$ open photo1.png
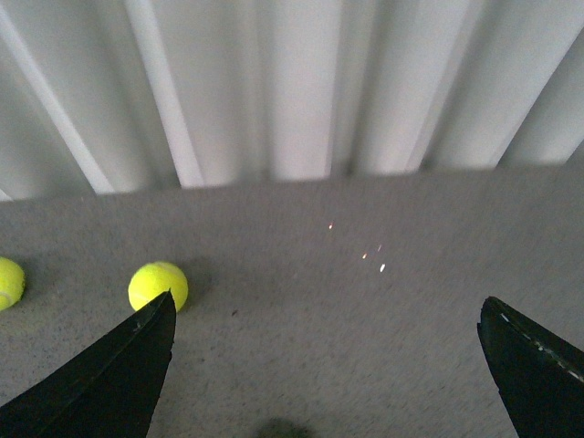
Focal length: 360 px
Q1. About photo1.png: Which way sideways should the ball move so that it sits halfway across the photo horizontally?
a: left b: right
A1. b: right

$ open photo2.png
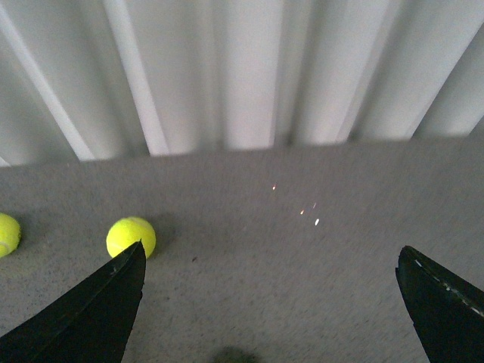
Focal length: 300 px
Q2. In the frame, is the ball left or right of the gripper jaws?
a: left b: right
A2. a: left

